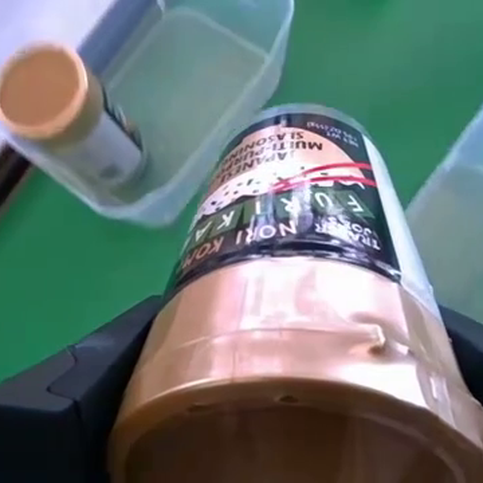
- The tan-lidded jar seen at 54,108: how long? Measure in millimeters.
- 105mm
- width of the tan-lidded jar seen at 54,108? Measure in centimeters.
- 5.1cm
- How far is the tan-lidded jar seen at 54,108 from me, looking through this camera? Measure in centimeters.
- 24.7cm
